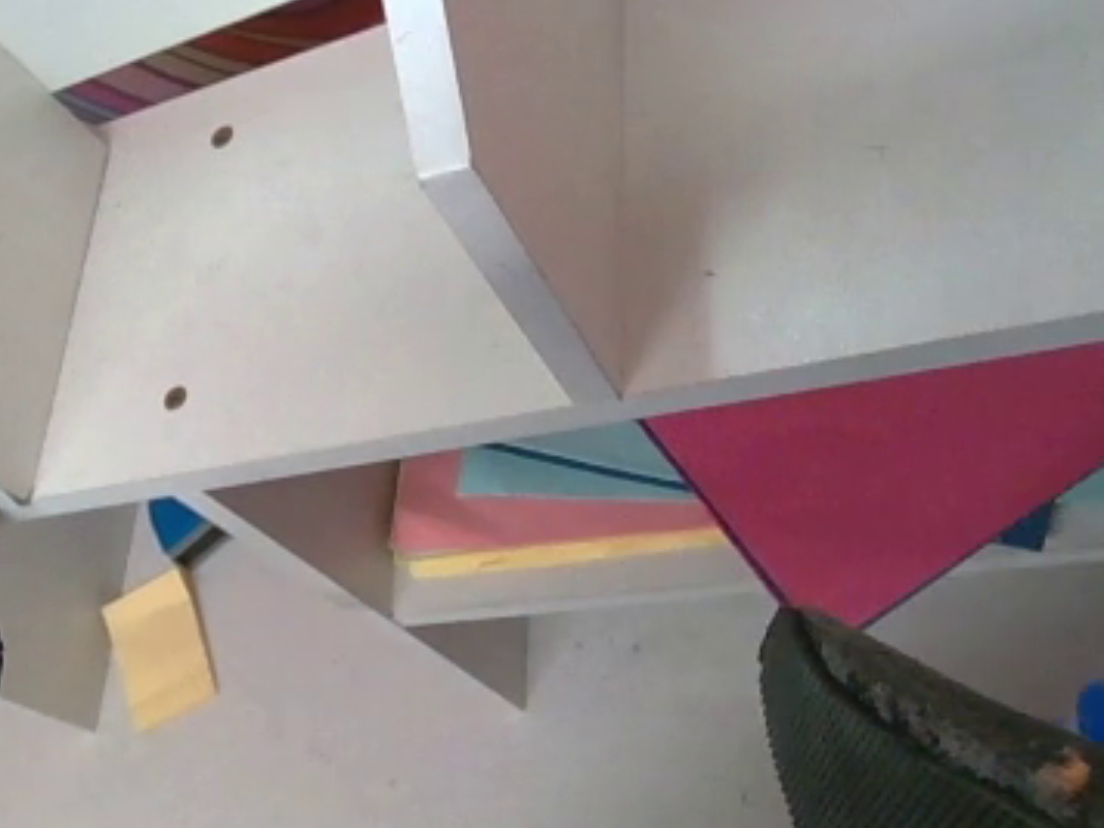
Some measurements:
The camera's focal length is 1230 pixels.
<question>Which has the lower depth value, the pink folder at x=851, y=491 or the yellow sticky block at x=156, y=621? Use a full sentence.</question>
<answer>The nearer to the camera, of the pink folder at x=851, y=491 and the yellow sticky block at x=156, y=621, is the pink folder.</answer>
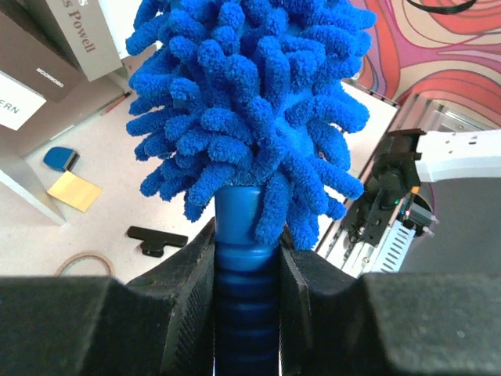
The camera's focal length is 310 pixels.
<question>Which has the lower depth value, the yellow sticky block at x=70, y=189 or the ribbed handle? Use a full sentence.</question>
<answer>The nearer to the camera, of the yellow sticky block at x=70, y=189 and the ribbed handle, is the ribbed handle.</answer>
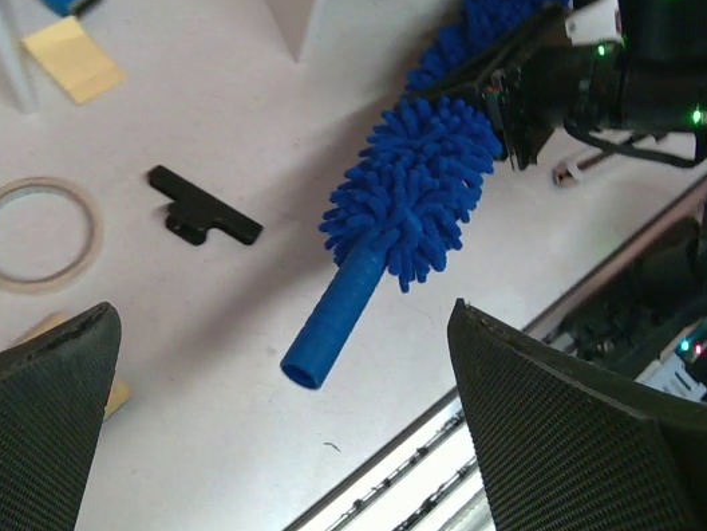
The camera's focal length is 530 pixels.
<question>Which has the lower depth value, the yellow sticky block at x=62, y=47 or the ribbed handle? Use a full sentence.</question>
<answer>The nearer to the camera, of the yellow sticky block at x=62, y=47 and the ribbed handle, is the ribbed handle.</answer>
